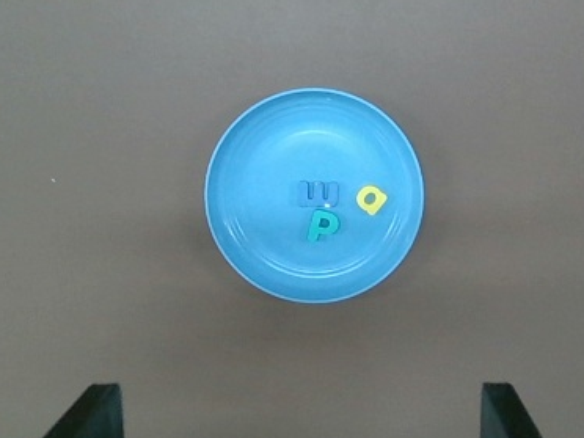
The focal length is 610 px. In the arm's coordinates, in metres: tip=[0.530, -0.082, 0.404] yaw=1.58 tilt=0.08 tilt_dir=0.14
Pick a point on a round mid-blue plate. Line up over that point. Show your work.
Round mid-blue plate: pixel (314, 184)
Going straight down, the gripper lands at: (326, 160)
Error right in the picture ~ -0.011 m
Error up in the picture ~ -0.021 m
Picture right, in the arm's axes = (cos(yaw), sin(yaw)) = (cos(1.58), sin(1.58)) = (-0.009, 1.000)
Picture up, in the arm's axes = (-sin(yaw), cos(yaw)) = (-1.000, -0.009)
Move = error right * picture right + error up * picture up = -0.011 * (-0.009, 1.000) + (-0.021) * (-1.000, -0.009) = (0.021, -0.011) m
New position = tip + move = (0.530, -0.082) + (0.021, -0.011) = (0.551, -0.093) m
Length of the move = sqrt(0.021**2 + (-0.011)**2) = 0.024 m
Lined up before the move (within 0.02 m)? 0.024 >= 0.02, so no
